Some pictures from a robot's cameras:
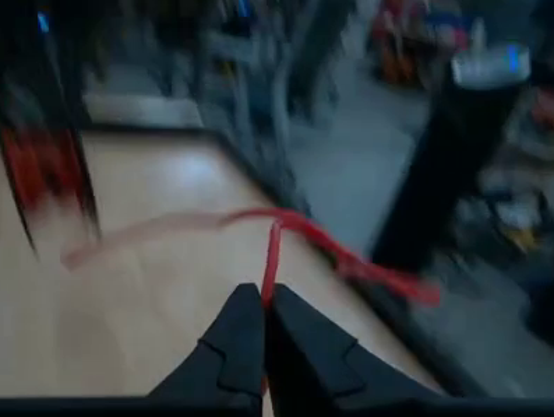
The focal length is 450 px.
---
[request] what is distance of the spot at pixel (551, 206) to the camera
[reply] ~265.1 cm
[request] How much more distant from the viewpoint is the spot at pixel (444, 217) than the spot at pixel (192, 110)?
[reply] ~14.6 cm
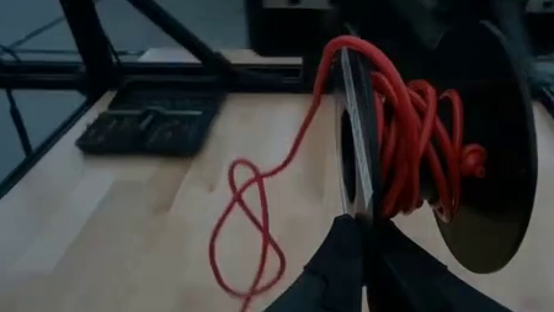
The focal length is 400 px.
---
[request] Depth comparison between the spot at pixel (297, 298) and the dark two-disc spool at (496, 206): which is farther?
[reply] the dark two-disc spool at (496, 206)
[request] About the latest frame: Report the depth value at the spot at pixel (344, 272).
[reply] ~7.0 cm
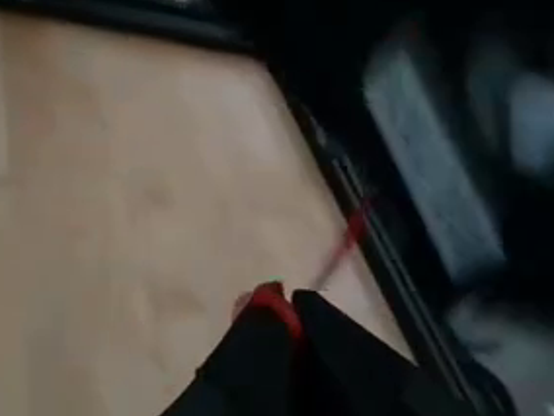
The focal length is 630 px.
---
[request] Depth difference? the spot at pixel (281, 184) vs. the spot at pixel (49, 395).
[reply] ~23.8 cm
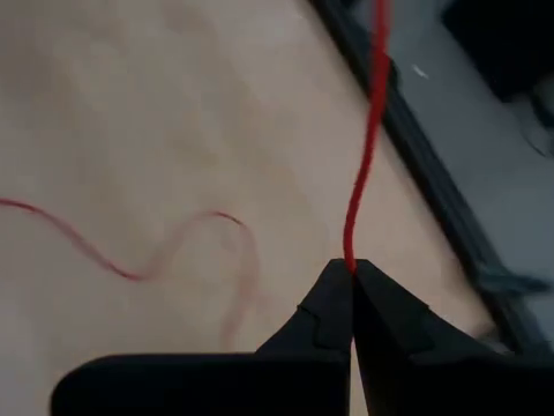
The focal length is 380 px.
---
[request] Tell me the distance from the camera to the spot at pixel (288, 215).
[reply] ~32.1 cm
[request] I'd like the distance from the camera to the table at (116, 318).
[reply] ~25.3 cm
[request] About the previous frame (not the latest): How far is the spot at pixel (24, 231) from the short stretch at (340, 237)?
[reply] ~27.6 cm
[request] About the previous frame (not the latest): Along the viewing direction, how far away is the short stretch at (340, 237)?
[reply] ~57.6 cm
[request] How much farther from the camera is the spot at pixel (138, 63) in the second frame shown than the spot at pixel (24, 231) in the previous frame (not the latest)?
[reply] 31.6 cm
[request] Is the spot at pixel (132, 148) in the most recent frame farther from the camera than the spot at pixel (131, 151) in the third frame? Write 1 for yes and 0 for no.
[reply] 0
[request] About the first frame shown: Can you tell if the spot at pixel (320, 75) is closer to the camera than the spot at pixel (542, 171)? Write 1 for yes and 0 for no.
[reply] 1
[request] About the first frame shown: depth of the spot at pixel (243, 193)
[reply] ~64.2 cm
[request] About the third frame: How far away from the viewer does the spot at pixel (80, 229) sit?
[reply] ~45.0 cm
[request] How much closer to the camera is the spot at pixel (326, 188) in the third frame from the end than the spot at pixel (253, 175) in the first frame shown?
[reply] 20.3 cm
